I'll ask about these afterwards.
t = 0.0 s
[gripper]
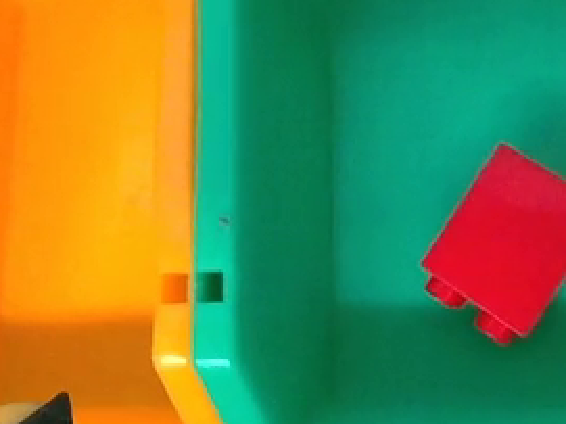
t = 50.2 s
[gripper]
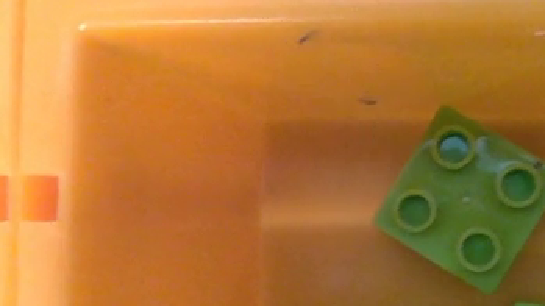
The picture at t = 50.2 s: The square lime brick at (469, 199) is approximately 3.1 cm in width.
